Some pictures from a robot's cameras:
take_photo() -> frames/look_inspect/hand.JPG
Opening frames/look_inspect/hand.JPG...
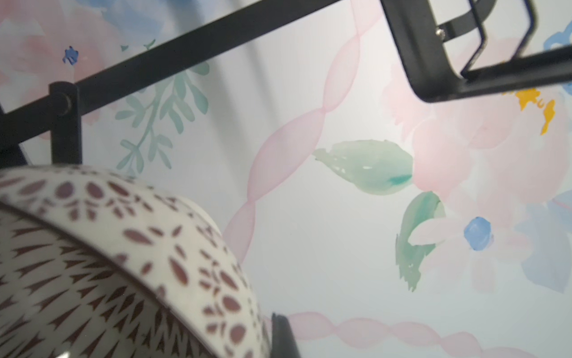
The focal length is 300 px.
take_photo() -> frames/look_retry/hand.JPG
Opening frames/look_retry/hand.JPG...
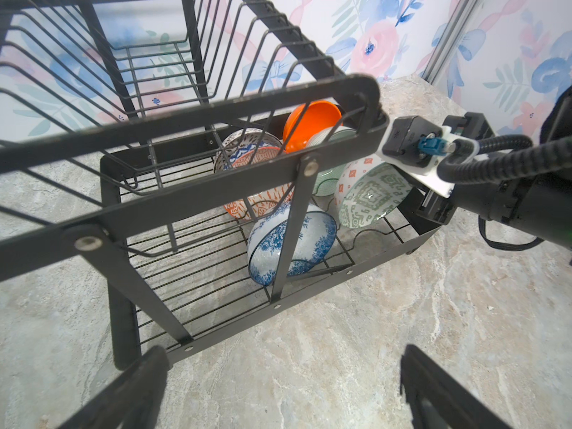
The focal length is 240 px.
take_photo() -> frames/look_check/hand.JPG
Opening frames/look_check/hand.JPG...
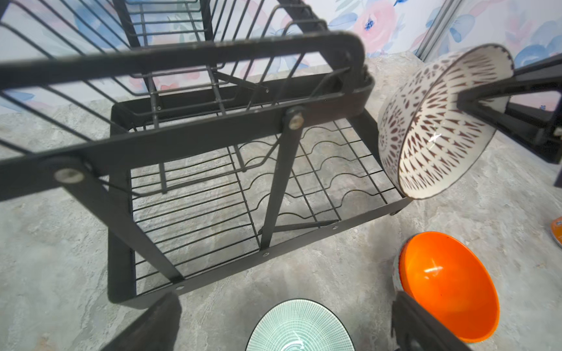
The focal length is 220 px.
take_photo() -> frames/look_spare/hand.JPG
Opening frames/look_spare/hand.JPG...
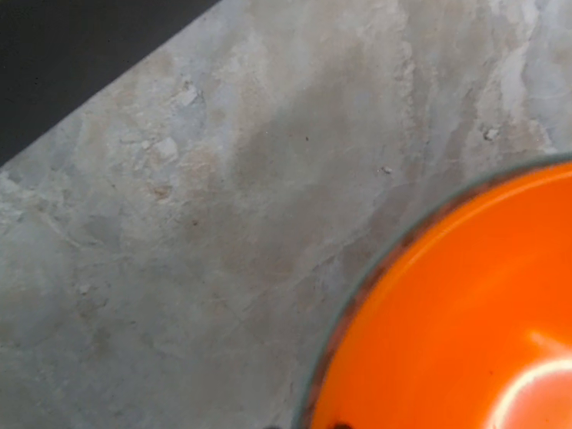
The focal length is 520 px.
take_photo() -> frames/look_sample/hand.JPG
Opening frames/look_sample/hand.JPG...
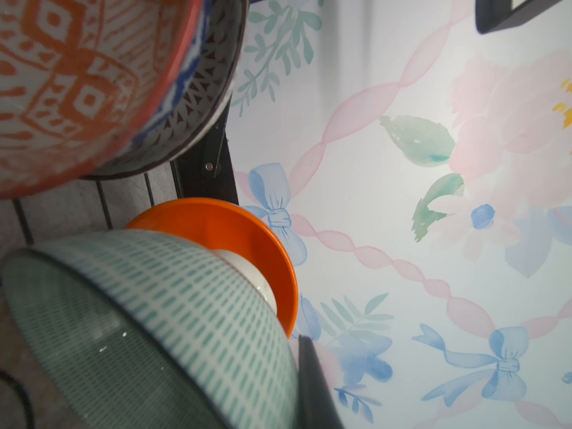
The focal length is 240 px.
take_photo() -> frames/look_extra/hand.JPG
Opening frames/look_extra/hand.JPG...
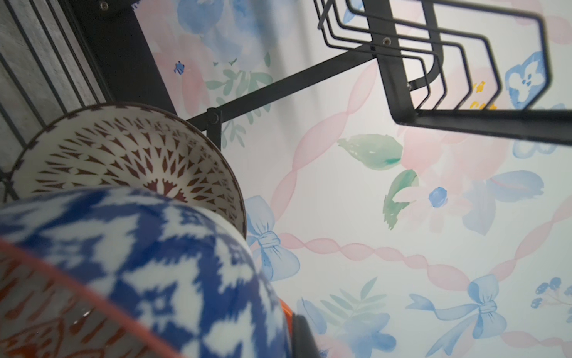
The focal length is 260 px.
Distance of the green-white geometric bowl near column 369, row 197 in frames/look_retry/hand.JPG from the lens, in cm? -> about 37.5 cm
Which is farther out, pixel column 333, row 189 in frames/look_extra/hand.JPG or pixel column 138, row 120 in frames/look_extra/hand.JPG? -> pixel column 333, row 189 in frames/look_extra/hand.JPG
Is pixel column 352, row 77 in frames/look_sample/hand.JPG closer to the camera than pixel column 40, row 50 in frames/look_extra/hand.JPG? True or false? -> false
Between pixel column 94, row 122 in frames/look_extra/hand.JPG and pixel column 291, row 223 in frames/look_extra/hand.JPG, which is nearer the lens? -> pixel column 94, row 122 in frames/look_extra/hand.JPG
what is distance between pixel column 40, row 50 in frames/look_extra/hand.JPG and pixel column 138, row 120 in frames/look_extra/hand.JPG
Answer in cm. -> about 12.5 cm
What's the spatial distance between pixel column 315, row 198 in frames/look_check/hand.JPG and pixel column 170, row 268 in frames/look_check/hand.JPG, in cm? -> about 23.7 cm
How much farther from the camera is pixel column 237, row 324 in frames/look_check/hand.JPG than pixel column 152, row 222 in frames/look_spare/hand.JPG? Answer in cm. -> 11.2 cm
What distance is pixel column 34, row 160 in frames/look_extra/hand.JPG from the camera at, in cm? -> about 12.7 cm
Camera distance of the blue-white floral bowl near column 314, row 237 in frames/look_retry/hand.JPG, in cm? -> about 32.9 cm
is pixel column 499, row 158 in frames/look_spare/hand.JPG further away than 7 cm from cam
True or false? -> true
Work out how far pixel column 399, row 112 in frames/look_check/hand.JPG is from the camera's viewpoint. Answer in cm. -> about 15.3 cm
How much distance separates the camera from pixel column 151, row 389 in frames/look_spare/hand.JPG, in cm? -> about 15.4 cm
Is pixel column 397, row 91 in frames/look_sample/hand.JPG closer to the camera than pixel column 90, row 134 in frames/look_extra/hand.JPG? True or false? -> false
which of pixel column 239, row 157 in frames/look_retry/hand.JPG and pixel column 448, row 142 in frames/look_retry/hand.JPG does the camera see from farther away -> pixel column 239, row 157 in frames/look_retry/hand.JPG
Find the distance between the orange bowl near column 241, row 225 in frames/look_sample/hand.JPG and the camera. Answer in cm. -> about 13.6 cm
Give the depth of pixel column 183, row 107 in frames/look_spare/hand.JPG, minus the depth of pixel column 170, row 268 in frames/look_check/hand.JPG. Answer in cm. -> -4.4 cm
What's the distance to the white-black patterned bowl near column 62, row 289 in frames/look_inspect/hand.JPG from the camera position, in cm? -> about 11.5 cm
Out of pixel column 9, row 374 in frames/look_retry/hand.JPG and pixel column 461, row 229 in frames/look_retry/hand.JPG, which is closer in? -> pixel column 9, row 374 in frames/look_retry/hand.JPG
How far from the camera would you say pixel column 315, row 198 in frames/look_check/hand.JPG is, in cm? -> about 37.0 cm
